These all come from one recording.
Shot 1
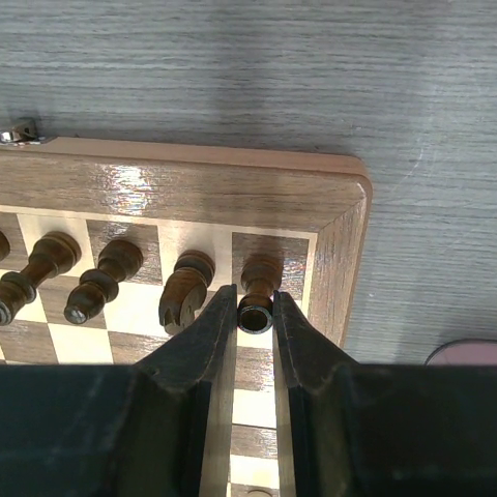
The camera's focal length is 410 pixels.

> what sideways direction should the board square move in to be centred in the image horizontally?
right
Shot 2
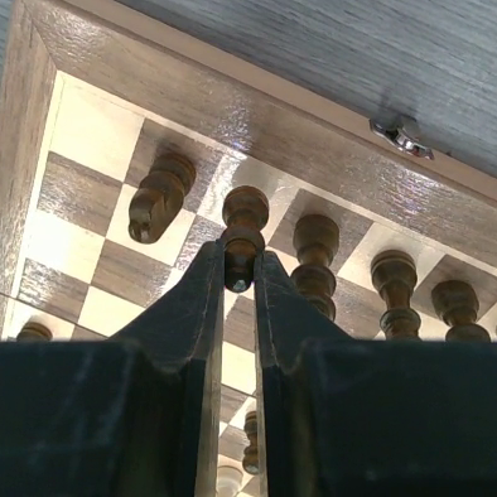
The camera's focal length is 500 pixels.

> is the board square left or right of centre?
left
